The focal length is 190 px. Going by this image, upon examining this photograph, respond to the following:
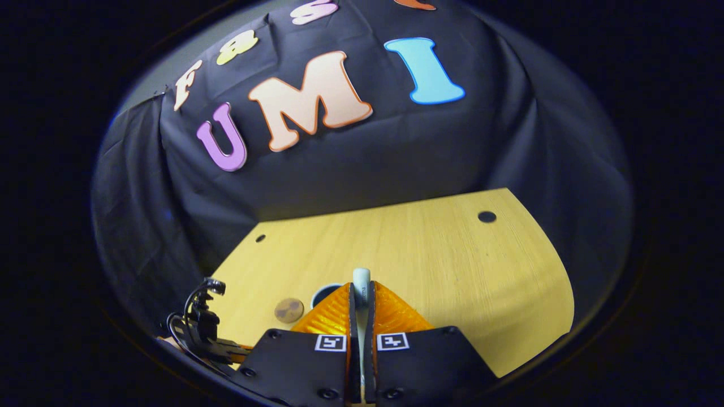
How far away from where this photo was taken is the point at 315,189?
0.65m

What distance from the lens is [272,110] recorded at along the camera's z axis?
0.48 metres

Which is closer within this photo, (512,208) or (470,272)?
(470,272)

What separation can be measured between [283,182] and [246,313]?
53.8 cm

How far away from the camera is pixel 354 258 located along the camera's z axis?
466mm

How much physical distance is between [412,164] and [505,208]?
0.34 meters

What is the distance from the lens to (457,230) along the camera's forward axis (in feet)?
1.39

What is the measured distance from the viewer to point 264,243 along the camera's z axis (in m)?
0.66

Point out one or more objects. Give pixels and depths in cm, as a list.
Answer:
- coaster [288, 310]: 34.7 cm
- black booth wall [362, 170]: 58.5 cm
- toothbrush handle [361, 281]: 13.6 cm

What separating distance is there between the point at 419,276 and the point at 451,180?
390 mm

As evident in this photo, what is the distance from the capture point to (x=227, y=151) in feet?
1.89

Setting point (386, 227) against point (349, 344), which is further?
point (386, 227)

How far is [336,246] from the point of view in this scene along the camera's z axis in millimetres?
528

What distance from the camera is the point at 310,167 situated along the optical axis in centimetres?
59.9

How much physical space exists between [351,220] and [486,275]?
0.47 meters

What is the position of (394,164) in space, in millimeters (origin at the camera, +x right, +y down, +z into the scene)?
(103, -160, 558)

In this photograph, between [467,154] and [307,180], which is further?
[307,180]

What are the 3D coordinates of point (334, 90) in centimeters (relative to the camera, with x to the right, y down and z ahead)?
(-8.5, -40.9, 44.2)
